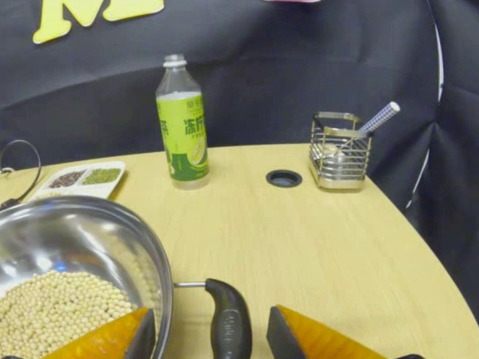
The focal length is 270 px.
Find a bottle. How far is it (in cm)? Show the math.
Pixel: (183, 125)
Edges: (158, 121), (204, 115)
Size in pixels = √((204 − 158)² + (121 − 115)²) = 46 px
Real size ≈ 6.1 cm
Depth = focal length × real size ÷ size in pixels = 270 × 6.1 ÷ 46 = 35.8 cm
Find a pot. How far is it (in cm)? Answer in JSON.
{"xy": [48, 253], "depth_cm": 24.2}
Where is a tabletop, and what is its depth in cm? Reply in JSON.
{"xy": [339, 253], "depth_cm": 24.6}
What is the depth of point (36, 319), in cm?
18.7
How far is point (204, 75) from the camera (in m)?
0.540
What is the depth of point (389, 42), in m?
0.429
